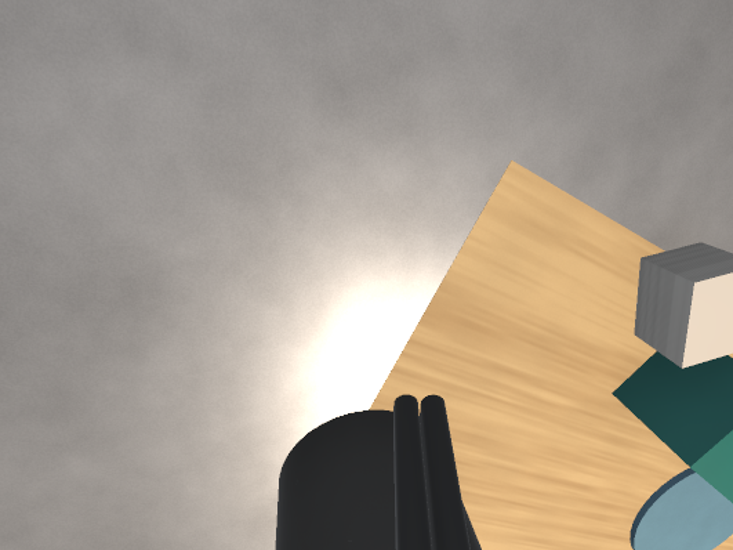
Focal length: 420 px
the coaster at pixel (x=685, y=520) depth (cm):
27
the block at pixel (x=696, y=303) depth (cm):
17
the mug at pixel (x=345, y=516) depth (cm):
15
